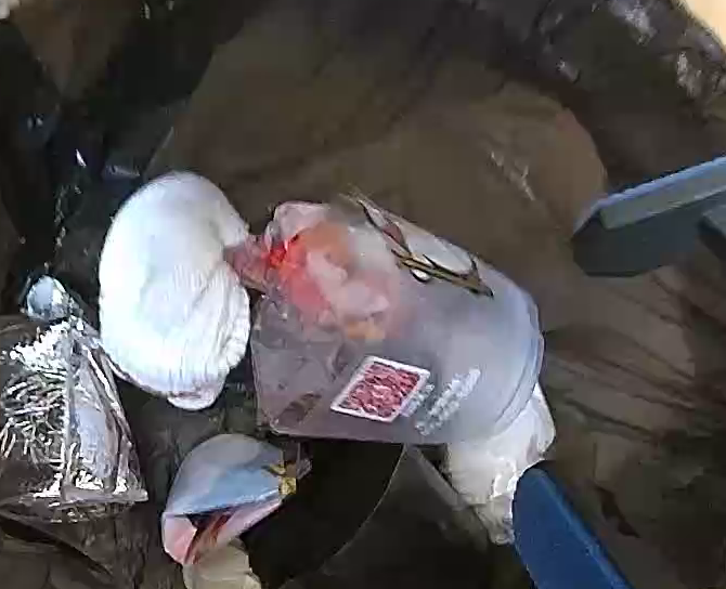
Operator: Depth estimate for the surface at x=70, y=289, please. Answer in a sentence.
Robot: As far as I can tell, the surface at x=70, y=289 is 230 millimetres from the camera.
Operator: Depth estimate for the surface at x=195, y=106, please. Answer in a sentence.
Robot: The distance from the camera to the surface at x=195, y=106 is 230 millimetres.
Operator: i need the depth for the surface at x=42, y=301
Answer in a sentence.
Robot: In this image, the depth of the surface at x=42, y=301 is roughly 218 millimetres.
Operator: For my depth test, please say which of the surface at x=268, y=7 and the surface at x=545, y=395 is the farther object. Answer in a sentence.
Robot: When the surface at x=268, y=7 and the surface at x=545, y=395 are compared by camera distance, the farther is the surface at x=545, y=395.
